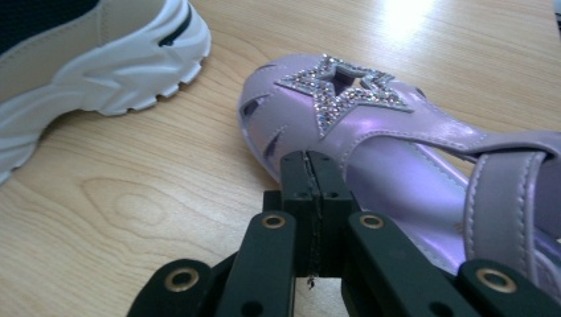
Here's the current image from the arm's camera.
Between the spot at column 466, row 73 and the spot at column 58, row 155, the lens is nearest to the spot at column 58, row 155.
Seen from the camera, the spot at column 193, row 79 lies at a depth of 7 inches.
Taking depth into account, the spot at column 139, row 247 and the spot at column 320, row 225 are 3 inches apart.
